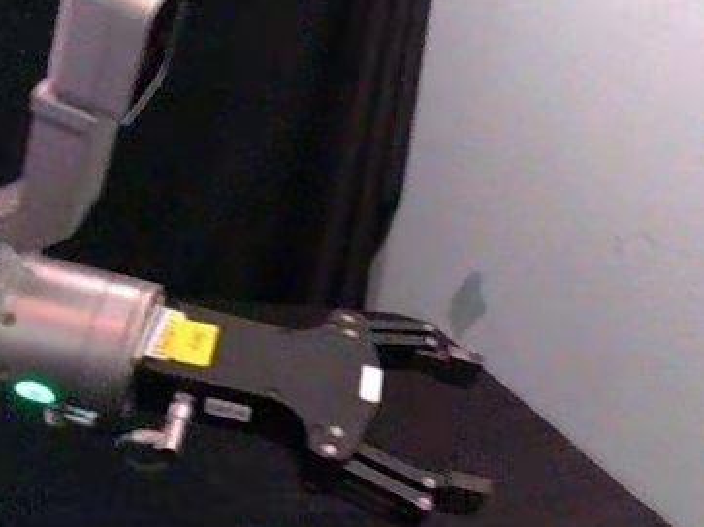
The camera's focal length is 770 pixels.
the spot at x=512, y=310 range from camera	722 millimeters.
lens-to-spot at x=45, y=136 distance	254 millimeters.
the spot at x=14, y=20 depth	817 millimeters.
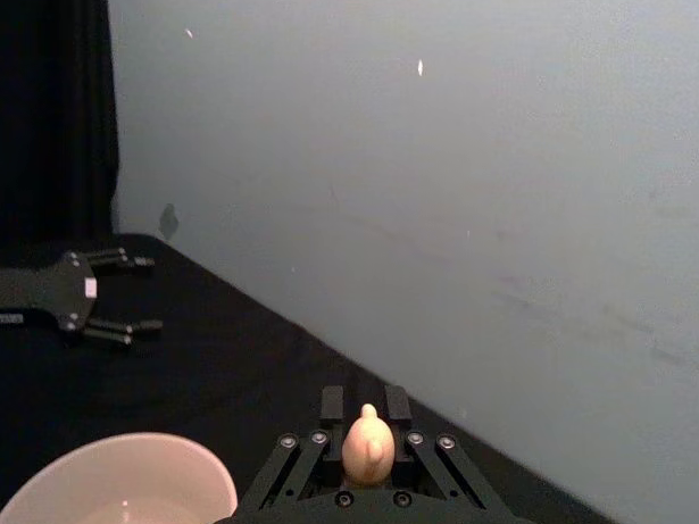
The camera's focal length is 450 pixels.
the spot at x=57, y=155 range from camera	868 millimeters.
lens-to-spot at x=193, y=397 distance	473 millimeters.
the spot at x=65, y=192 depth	887 millimeters.
